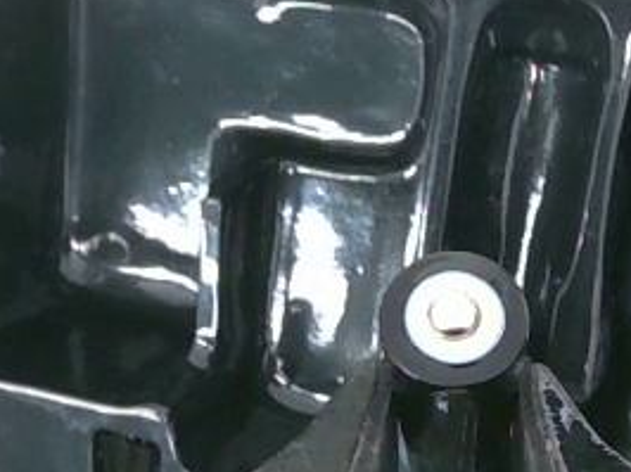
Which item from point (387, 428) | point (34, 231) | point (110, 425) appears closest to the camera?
point (387, 428)

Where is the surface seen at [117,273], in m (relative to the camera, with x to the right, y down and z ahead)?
(-0.046, 0.009, 0.231)

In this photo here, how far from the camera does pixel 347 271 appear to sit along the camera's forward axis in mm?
207

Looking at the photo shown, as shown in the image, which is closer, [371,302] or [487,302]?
[487,302]

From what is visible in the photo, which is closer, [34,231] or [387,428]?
[387,428]

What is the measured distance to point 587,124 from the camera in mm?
152

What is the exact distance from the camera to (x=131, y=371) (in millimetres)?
204

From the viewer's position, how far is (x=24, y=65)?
0.210 metres

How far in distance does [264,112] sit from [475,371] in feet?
0.328

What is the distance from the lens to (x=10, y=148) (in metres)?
0.212

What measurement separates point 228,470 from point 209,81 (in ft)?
0.275

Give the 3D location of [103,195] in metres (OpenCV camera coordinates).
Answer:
(-0.048, -0.009, 0.228)

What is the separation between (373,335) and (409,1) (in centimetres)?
7.2

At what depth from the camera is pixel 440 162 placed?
6.25 inches

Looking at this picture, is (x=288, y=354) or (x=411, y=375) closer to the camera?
(x=411, y=375)

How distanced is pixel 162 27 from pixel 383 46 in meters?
0.050

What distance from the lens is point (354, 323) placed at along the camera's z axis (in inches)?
8.19

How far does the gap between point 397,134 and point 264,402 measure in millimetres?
67

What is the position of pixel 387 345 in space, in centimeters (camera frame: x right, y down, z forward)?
(1.0, 1.5, 13.2)

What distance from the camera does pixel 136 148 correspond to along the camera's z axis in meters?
0.222

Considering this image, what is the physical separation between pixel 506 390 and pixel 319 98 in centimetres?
9.3

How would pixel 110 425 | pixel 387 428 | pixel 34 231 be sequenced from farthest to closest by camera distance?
pixel 34 231
pixel 110 425
pixel 387 428

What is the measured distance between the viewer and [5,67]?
0.673ft
